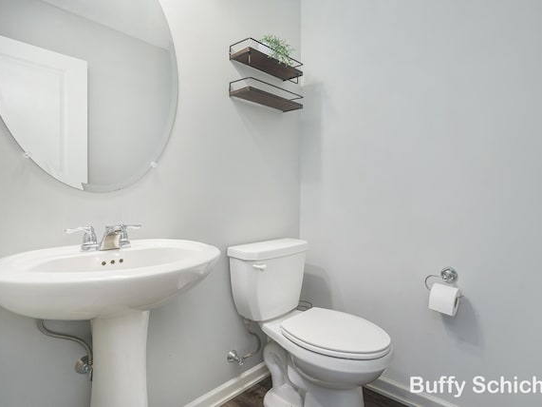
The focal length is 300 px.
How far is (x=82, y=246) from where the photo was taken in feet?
3.33

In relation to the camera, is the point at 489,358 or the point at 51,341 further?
the point at 489,358

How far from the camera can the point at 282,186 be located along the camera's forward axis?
1.84 metres

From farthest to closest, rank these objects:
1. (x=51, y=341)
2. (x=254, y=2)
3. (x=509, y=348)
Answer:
(x=254, y=2), (x=509, y=348), (x=51, y=341)

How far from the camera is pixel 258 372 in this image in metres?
1.67

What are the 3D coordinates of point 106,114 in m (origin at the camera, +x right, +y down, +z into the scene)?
(-0.62, -0.34, 1.15)

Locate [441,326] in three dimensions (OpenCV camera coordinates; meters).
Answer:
(0.82, 0.59, 1.38)

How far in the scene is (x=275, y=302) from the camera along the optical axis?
1479 millimetres

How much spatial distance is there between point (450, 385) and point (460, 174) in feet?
3.25

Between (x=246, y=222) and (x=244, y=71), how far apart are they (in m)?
0.81

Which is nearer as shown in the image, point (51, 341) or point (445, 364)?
point (51, 341)

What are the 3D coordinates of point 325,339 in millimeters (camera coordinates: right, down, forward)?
(216, 541, 1167)

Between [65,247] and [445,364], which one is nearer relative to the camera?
[65,247]

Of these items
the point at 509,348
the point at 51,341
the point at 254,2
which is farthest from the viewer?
the point at 254,2

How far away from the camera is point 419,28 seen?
1.45m

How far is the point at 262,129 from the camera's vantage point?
1.70 metres

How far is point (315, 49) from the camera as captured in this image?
1.87 metres

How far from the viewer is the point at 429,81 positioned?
4.65 ft

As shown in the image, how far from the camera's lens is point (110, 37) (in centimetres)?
115

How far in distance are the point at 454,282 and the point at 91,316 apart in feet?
4.70

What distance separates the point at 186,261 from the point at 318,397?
90 cm

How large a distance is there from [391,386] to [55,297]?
1597 millimetres

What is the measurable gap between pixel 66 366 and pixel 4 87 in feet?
3.03
